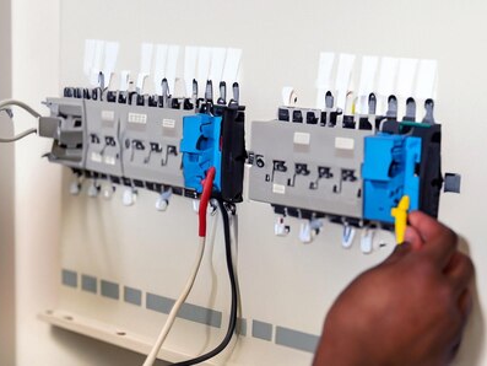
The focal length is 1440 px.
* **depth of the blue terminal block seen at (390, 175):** 4.5 feet.
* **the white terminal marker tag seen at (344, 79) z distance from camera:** 4.7 feet.
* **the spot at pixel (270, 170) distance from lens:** 4.8 feet.
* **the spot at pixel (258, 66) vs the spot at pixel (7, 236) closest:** The spot at pixel (258, 66).
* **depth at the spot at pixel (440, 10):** 4.5 feet.
